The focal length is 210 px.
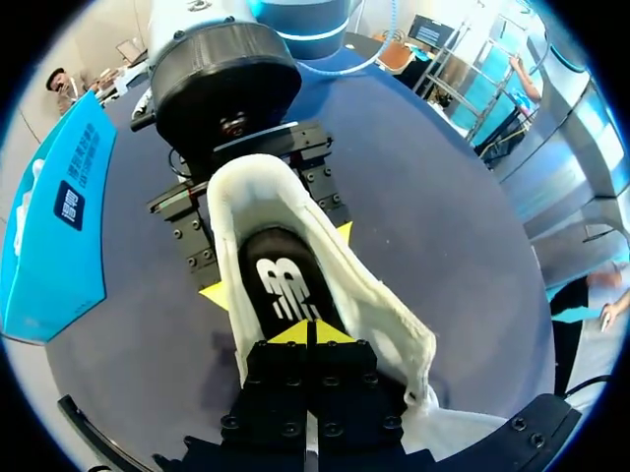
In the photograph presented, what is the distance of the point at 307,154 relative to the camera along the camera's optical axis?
12.8 cm

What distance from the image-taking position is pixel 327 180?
142mm

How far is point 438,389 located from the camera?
15.3cm

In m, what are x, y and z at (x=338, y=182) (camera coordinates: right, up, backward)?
(0.028, 0.066, -0.227)

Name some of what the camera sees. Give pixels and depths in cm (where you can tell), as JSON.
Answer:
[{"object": "shoe", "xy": [394, 325]}, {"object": "dark insole", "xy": [278, 280], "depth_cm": 13.4}]

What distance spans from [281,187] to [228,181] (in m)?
0.026

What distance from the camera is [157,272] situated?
17.2cm

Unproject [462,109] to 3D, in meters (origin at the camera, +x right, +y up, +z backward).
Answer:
(1.587, 1.399, -1.455)

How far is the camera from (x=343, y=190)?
22.4 centimetres

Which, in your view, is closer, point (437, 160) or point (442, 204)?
point (442, 204)

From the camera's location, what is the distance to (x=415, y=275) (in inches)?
7.76

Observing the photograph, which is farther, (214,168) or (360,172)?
(360,172)

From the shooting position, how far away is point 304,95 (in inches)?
11.34

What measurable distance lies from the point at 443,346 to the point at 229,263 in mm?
222

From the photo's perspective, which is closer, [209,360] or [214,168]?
[214,168]

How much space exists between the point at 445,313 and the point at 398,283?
71 mm

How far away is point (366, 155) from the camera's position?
24.7 cm
